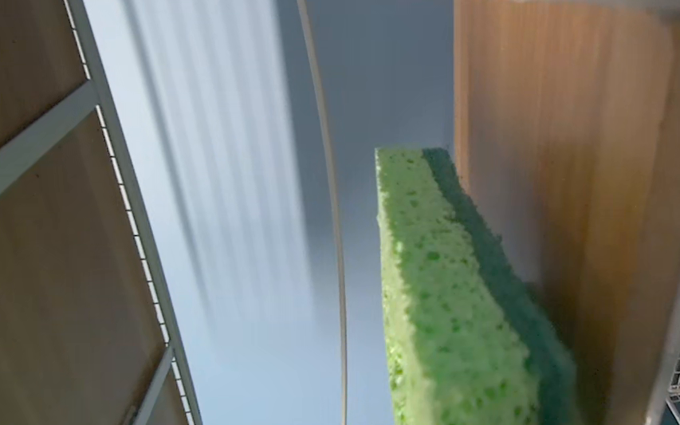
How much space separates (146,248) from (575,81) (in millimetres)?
252

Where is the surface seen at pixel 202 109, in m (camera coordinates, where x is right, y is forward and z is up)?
(-0.083, 0.403, 0.064)

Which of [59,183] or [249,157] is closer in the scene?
[59,183]

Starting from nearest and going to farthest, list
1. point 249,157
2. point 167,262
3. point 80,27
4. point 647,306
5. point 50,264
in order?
point 647,306
point 50,264
point 80,27
point 249,157
point 167,262

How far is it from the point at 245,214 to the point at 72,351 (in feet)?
0.69

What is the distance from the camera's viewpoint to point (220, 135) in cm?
41.0

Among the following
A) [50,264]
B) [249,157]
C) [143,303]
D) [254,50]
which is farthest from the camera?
[249,157]

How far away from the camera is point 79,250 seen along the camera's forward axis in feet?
0.82

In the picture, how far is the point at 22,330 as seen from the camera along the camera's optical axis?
8.34 inches

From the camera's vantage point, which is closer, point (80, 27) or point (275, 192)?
point (80, 27)

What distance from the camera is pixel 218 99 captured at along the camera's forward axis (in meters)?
0.40

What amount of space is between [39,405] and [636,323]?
0.21 m

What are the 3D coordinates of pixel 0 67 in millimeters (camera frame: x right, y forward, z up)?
(-100, 208, 42)

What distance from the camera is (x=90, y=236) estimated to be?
0.26 metres

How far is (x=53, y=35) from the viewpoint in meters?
0.24

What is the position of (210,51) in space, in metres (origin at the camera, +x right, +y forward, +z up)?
(-0.074, 0.383, 0.096)

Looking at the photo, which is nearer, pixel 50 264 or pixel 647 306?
pixel 647 306

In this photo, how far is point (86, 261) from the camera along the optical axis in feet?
0.83

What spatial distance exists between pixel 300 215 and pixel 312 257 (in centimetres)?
3.8

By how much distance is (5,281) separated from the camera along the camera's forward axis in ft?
0.67

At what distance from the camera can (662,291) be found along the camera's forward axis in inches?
2.96
